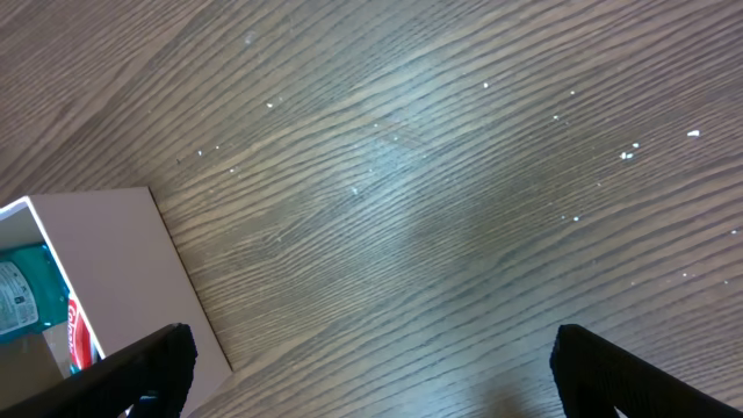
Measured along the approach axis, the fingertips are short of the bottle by 19.2 cm.
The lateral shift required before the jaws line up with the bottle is 29.2 cm left.
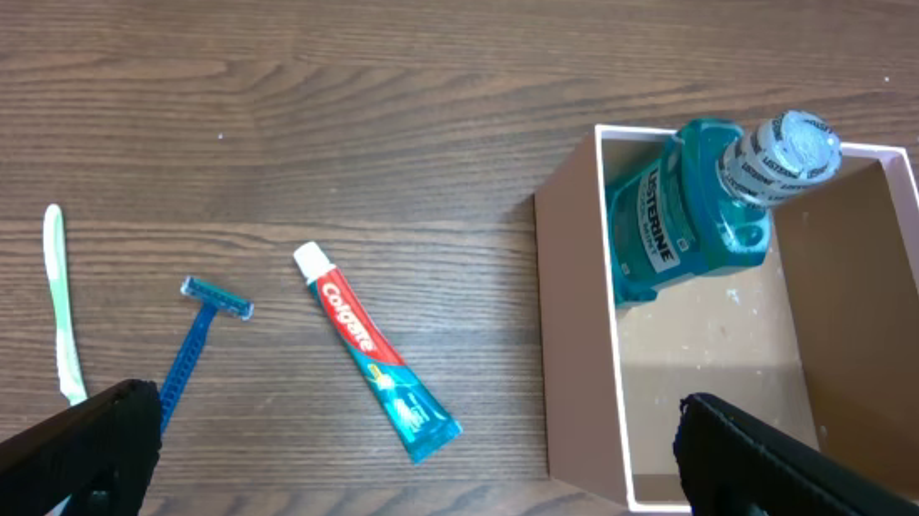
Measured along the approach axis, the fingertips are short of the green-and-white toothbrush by 16.1 cm.
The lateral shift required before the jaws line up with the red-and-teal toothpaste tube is 0.7 cm right.
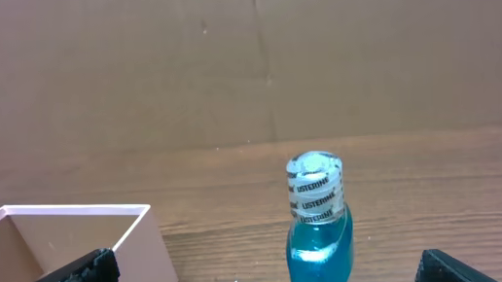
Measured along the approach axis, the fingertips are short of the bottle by 5.3 cm.
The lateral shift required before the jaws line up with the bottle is 2.9 cm right.
